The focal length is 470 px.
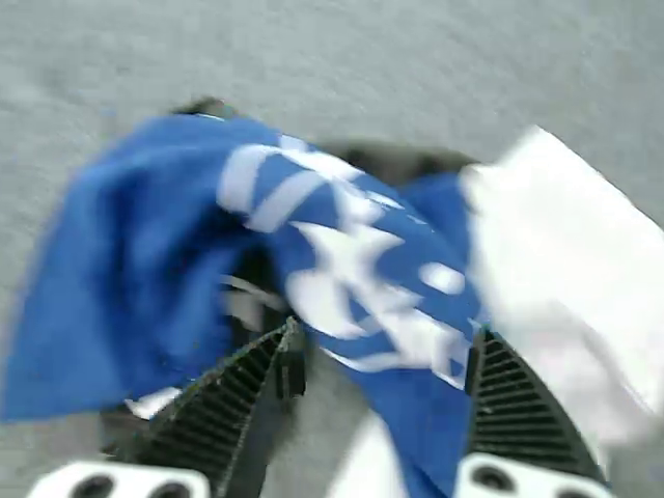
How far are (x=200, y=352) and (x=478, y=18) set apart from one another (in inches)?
9.28

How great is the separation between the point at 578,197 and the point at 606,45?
0.097 metres

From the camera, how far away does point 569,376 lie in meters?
0.242

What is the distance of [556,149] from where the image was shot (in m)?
0.255

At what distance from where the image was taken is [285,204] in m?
0.179

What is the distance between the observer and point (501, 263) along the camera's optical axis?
24.1 cm

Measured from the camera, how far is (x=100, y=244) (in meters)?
0.184

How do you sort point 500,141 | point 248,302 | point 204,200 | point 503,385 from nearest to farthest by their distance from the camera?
point 503,385, point 204,200, point 248,302, point 500,141

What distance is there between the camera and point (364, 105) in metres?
0.261

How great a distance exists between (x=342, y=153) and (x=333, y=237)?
0.074 m

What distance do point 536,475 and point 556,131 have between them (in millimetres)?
236

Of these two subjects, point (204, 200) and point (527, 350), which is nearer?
point (204, 200)

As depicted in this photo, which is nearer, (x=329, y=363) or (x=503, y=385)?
(x=503, y=385)

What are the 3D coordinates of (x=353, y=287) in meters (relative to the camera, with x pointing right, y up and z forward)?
(0.013, -0.017, 0.185)

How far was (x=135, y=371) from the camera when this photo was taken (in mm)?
197

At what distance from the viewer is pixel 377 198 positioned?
0.184 meters

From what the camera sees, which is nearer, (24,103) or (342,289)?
(342,289)

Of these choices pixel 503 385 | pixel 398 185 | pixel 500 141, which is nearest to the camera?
pixel 503 385

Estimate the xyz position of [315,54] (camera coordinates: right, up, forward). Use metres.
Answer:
(-0.003, 0.106, 0.264)

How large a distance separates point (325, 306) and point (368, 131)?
11.4 cm

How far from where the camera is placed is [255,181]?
0.587ft

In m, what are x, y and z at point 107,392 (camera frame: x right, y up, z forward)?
(-0.088, -0.061, 0.195)

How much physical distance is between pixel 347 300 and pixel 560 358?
129 millimetres
